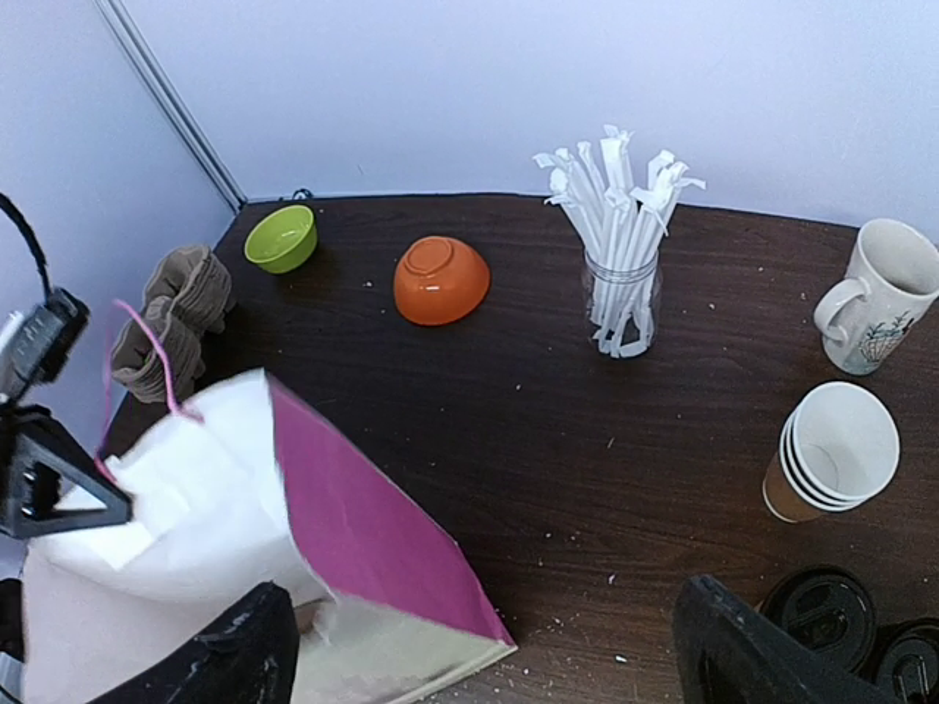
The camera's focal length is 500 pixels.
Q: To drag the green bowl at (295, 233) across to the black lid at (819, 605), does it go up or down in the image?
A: Down.
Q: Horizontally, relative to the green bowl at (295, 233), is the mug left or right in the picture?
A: Right.
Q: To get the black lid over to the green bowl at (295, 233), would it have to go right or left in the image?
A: Left.
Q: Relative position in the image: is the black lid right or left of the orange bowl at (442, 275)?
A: Right.
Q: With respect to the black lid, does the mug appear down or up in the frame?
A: Up.
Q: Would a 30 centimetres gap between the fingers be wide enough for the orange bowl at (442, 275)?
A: Yes.
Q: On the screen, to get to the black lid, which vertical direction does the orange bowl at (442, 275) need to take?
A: Down.
